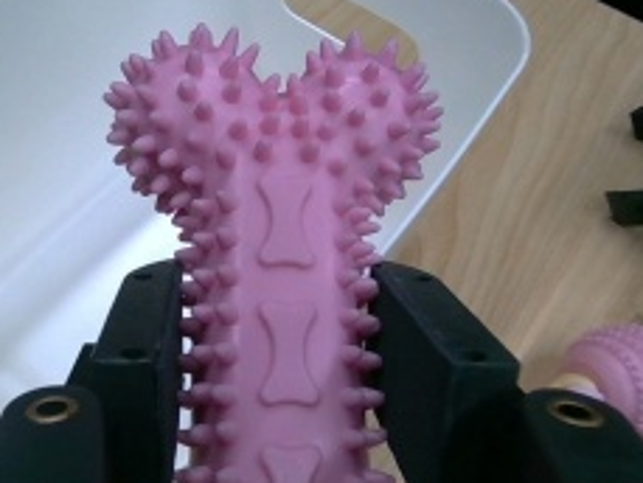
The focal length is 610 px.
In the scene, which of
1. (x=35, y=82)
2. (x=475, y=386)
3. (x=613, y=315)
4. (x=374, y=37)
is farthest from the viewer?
(x=374, y=37)

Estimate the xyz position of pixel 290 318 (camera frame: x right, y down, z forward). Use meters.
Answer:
(-0.004, 0.010, 0.079)

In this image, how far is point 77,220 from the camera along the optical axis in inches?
13.20

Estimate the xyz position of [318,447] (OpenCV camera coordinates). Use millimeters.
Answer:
(0, 25, 72)

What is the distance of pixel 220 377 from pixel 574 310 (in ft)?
1.112

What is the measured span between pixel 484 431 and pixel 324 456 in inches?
0.76

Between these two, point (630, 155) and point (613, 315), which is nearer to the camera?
point (613, 315)

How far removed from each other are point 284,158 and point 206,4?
0.915 ft

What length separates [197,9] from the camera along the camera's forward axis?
0.334 metres

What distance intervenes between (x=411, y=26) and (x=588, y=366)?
0.588ft

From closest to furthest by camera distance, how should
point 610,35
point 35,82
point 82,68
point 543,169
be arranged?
point 35,82 → point 82,68 → point 543,169 → point 610,35

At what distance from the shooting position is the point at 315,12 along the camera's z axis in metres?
0.470

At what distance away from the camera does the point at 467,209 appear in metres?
0.399

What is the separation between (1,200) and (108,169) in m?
0.074

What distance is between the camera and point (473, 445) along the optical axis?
0.250ft

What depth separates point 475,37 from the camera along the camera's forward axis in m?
0.280

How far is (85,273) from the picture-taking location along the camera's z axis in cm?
32.5

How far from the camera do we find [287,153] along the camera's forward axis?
8.9cm

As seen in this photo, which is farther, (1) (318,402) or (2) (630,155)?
(2) (630,155)

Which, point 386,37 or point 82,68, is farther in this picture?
point 386,37

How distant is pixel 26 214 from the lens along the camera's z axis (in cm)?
30.9

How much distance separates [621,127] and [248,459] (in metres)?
0.448

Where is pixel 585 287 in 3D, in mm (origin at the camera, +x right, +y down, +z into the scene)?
(151, 28, 384)
